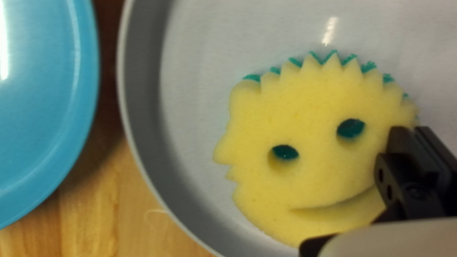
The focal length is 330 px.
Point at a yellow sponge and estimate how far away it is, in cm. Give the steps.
Location: (316, 177)
Opposite edges: (274, 239), (341, 59)
Size in pixels = √((341 − 274)² + (239 − 59)²) = 192 px
Real size ≈ 9.7 cm
Depth = focal length × real size / size in pixels = 330 × 9.7 / 192 = 16.7 cm
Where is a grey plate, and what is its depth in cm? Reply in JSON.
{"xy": [188, 84], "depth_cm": 18.0}
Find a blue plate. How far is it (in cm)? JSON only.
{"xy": [31, 115], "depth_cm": 17.5}
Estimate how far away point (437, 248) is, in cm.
7.2
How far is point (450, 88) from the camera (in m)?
0.20
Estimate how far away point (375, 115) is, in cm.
15.0
